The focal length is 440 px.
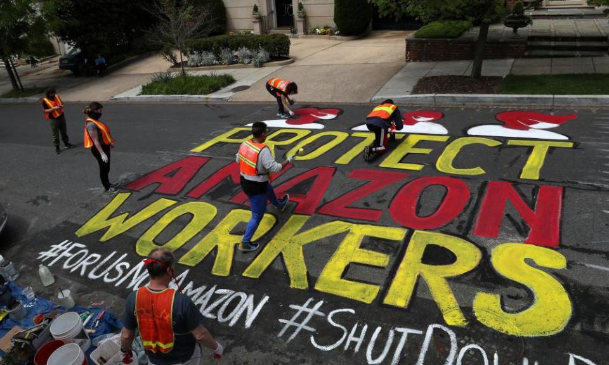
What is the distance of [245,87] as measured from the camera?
1572cm

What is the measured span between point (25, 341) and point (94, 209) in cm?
455

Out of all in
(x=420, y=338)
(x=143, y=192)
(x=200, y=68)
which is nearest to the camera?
(x=420, y=338)

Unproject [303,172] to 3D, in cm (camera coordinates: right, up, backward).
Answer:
(-2, 20, -848)

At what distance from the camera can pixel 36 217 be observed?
8.01 m

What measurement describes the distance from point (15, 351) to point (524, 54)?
50.6 ft

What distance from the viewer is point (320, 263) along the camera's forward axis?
571 centimetres

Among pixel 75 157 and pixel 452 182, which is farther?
pixel 75 157

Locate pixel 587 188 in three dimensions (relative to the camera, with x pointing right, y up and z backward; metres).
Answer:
(4.30, -0.09, -6.66)

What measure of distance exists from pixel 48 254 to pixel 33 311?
2.33 m

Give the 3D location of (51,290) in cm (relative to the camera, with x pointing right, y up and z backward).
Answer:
(-337, -144, -585)

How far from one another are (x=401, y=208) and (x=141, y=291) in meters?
4.44

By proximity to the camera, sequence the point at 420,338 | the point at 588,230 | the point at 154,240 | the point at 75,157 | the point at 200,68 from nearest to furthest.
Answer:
the point at 420,338 < the point at 588,230 < the point at 154,240 < the point at 75,157 < the point at 200,68

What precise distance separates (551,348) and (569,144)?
17.7ft

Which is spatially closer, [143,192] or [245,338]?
[245,338]

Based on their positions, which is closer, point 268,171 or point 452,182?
point 268,171

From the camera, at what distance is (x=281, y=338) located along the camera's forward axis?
458 cm

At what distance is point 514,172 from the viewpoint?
24.4ft

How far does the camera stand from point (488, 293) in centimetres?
485

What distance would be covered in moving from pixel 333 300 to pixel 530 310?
6.76 ft

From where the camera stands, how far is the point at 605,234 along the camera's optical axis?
556 cm

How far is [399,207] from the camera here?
6809 mm

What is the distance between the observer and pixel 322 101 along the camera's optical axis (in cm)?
1311
